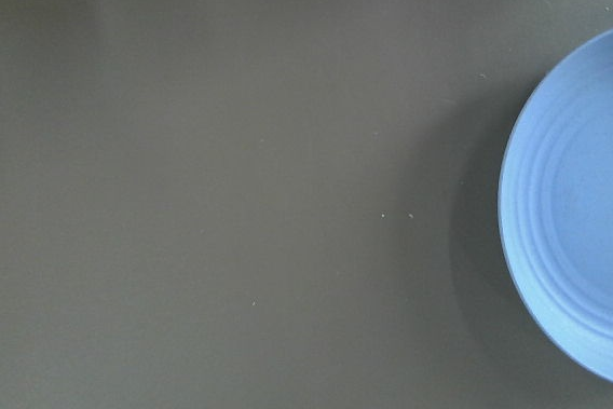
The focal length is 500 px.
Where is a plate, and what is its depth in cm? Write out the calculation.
Pixel: (604, 216)
Endpoints: (594, 38), (594, 372)
Apparent size = 372 - 38 = 334 px
Physical size: about 20.0 cm
Distance from the camera = focal length * physical size / apparent size = 500 * 20.0 / 334 = 29.9 cm
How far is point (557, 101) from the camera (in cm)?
31.4
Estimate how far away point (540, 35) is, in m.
0.328
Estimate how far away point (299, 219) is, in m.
0.314
